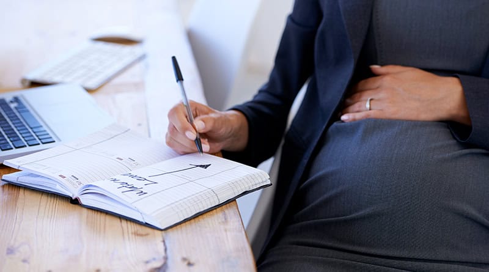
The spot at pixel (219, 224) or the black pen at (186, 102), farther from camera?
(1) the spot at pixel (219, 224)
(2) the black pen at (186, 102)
(2)
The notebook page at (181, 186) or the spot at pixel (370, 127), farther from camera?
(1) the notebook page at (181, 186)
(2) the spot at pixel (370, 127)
(2)
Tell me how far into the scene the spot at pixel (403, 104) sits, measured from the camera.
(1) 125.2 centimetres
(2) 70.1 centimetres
(1)
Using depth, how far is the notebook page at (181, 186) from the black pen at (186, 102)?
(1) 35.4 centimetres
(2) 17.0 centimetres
(2)
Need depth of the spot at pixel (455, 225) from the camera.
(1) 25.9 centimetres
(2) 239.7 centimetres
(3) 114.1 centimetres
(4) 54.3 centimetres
(3)
